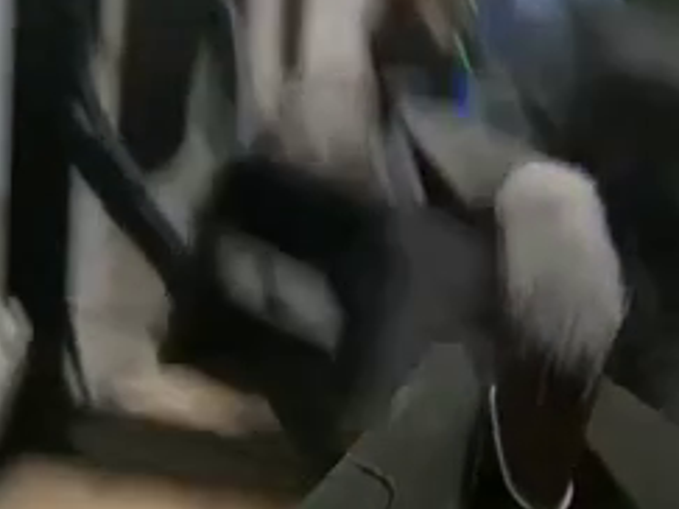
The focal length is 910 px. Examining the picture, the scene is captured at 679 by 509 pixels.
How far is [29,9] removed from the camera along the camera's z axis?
0.535 m

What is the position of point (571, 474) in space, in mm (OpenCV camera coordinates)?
(21, 20, 80)

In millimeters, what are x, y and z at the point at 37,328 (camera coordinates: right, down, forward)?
(-188, 46, 589)

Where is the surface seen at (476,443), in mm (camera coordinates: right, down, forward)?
(12, 17, 82)

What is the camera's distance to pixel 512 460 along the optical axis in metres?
0.082

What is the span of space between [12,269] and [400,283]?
41.8cm

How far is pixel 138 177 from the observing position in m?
0.575

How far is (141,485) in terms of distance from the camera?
0.601 m

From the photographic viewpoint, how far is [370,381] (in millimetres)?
216

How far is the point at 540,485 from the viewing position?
3.25 inches

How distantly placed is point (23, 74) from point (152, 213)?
11.0 centimetres

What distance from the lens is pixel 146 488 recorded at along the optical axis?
598 millimetres

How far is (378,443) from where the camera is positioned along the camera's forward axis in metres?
0.079

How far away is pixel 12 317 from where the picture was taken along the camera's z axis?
0.583m
